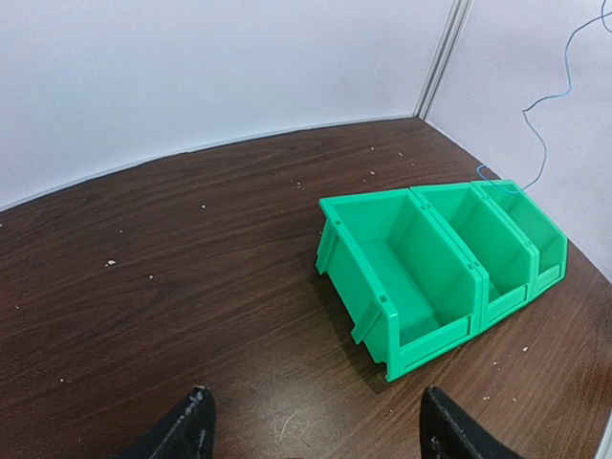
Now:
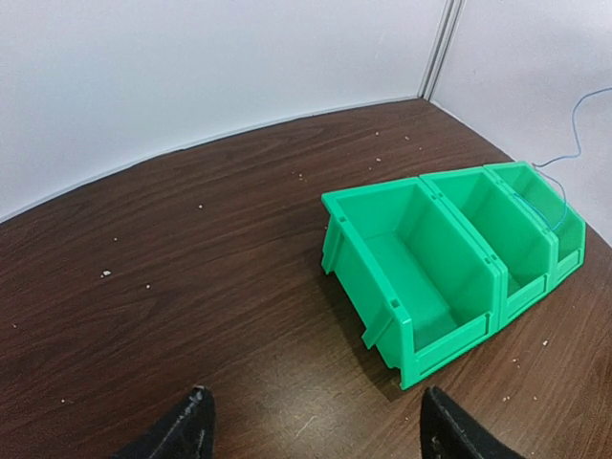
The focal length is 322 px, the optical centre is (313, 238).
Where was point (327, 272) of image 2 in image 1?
[320, 272]
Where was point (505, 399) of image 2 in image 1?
[485, 398]
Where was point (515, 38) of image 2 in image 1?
[509, 63]
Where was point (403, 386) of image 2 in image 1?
[388, 379]
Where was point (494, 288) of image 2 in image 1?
[476, 292]
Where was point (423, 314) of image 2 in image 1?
[408, 315]
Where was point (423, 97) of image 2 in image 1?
[418, 116]
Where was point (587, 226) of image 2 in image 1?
[569, 242]
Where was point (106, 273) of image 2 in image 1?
[111, 263]
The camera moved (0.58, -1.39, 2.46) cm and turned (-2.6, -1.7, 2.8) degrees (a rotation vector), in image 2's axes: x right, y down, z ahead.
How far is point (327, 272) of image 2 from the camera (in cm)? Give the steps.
In image 1: (320, 272)
Lens distortion: small
Corrected for the turn = (320, 272) rotated by (2.6, 1.7, -2.8) degrees = (331, 257)
Parallax in y = 257 - 272 = -15 px
Pixels from centre = 257 - 238 = 19 px
Depth = (focal length * move down - pixels from centre * move ahead) / parallax = (322 * (-1.39) - 19 * 2.46) / (-15) = (-447.58 - 46.74) / (-15) = -494.32 / (-15) = 33.0 cm
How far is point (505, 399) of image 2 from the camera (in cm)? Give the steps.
In image 1: (485, 398)
Lens distortion: too large to triangulate
Depth ~ 25.8 cm
